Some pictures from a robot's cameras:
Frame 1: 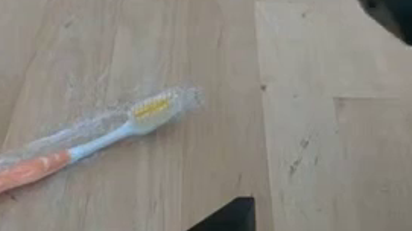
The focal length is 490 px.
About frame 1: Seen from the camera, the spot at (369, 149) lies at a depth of 286 mm.
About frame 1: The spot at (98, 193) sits 264 mm from the camera.
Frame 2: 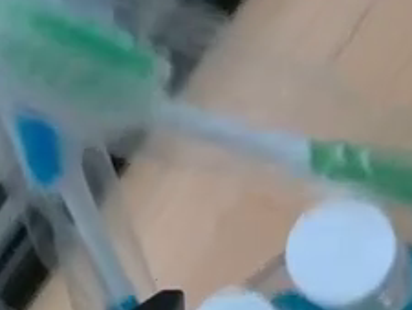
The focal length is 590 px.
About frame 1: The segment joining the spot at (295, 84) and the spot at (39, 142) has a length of 153 mm.
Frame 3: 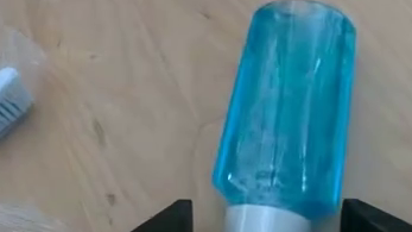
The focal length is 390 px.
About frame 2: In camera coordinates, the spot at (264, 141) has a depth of 110 mm.
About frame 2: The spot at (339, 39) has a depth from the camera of 251 mm.
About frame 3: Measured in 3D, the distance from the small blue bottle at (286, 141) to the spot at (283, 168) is 8 mm.
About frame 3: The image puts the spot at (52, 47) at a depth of 173 mm.
